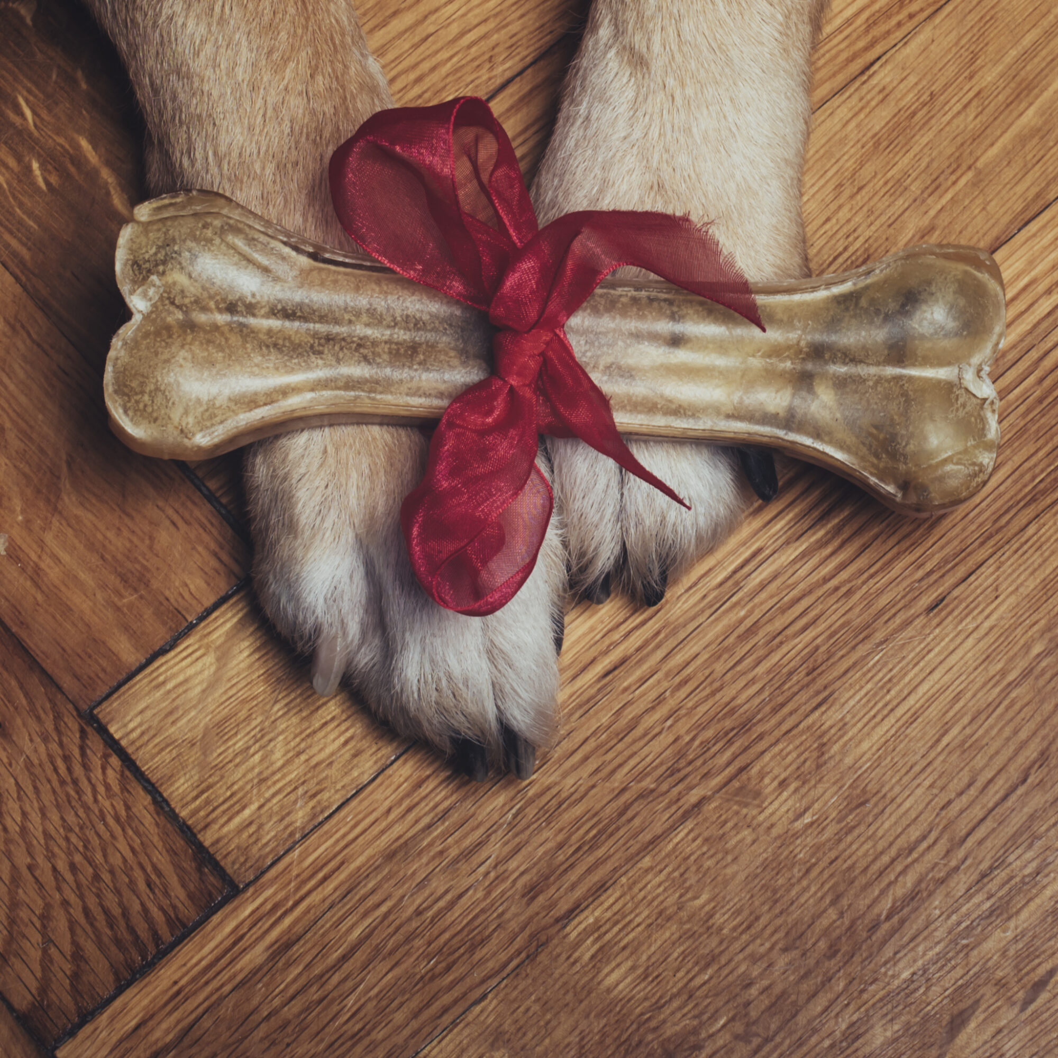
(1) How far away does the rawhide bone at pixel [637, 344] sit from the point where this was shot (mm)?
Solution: That's 334 mm.
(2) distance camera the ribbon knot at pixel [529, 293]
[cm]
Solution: Maybe 32.4 cm.
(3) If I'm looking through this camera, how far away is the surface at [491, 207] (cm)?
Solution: About 34.1 cm.
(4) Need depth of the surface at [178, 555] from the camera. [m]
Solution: 0.384 m from the camera.
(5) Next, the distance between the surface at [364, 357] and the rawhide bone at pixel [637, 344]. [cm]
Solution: Around 6.3 cm, point to point.
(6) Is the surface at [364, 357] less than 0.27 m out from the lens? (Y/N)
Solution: N
